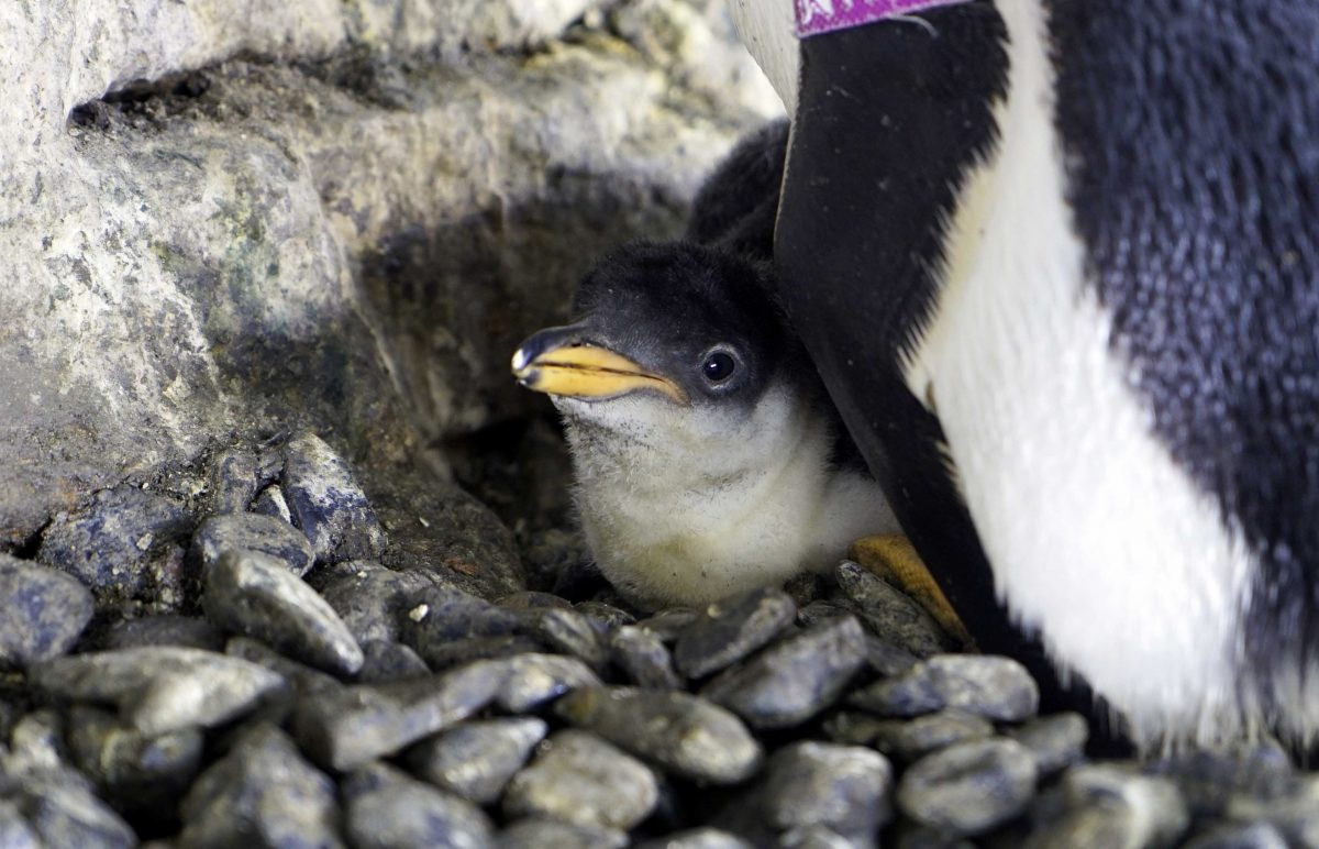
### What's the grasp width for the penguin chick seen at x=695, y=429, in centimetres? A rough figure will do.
9 centimetres

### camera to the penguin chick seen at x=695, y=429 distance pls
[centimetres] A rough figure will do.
56 centimetres

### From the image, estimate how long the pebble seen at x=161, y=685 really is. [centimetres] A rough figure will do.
5 centimetres

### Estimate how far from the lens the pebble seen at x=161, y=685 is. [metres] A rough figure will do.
0.43 metres

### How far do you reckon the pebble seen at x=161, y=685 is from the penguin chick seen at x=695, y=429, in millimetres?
171 millimetres

